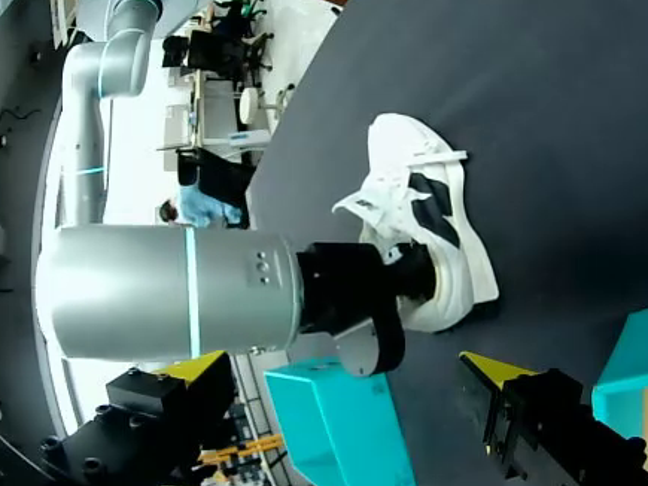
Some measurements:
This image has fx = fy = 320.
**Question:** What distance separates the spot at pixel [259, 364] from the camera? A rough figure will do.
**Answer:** 3.1 m.

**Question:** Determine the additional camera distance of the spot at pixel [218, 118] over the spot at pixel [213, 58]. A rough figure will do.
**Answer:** 1.1 m.

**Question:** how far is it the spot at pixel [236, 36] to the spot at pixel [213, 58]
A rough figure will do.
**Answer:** 1.0 m.

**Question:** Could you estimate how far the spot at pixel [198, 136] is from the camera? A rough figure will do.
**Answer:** 3.1 m.

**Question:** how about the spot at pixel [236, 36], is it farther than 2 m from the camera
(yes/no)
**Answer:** Yes.

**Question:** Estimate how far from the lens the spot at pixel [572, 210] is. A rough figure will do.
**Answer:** 0.2 m.

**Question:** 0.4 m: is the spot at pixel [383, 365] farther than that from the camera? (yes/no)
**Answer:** No.

